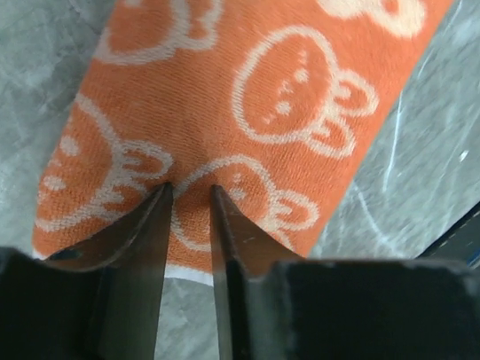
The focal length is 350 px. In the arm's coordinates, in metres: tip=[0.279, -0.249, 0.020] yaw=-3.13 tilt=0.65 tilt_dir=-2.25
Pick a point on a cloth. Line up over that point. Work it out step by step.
Cloth: at (255, 56)
Where the gripper would land: (189, 190)
Offset right in the picture ≈ 0.024 m
Offset up in the picture ≈ 0.056 m
Picture right, in the arm's axes = (cos(yaw), sin(yaw)) = (cos(-3.13), sin(-3.13)) = (-1.000, -0.012)
Picture up, in the arm's axes = (-sin(yaw), cos(yaw)) = (0.012, -1.000)
Move = offset right × picture right + offset up × picture up = 0.024 × (-1.000, -0.012) + 0.056 × (0.012, -1.000) = (-0.023, -0.056) m
Target = tip + move = (0.279, -0.249) + (-0.023, -0.056) = (0.256, -0.305) m
Distance to move = √((-0.023)² + (-0.056)²) = 0.061 m
Lined up before the move (within 0.02 m)? 0.061 ≥ 0.02, so no
